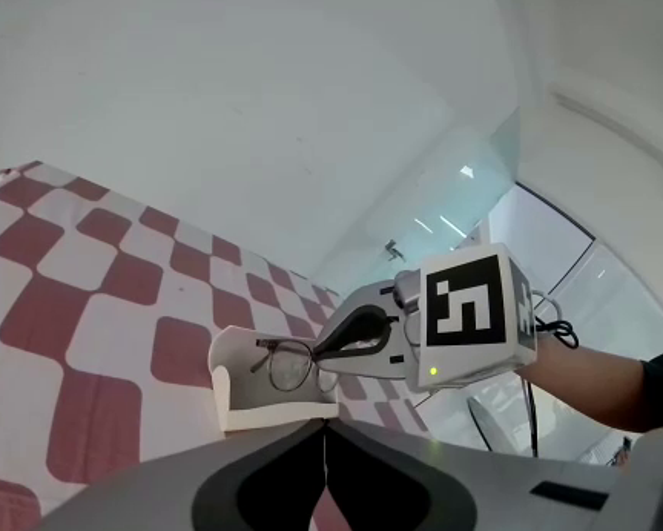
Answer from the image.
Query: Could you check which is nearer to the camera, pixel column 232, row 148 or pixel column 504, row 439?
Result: pixel column 232, row 148
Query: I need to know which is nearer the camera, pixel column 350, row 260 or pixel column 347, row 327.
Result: pixel column 347, row 327
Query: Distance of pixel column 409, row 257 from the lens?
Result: 1.81 m
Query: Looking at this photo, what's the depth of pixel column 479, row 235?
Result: 3.13 m
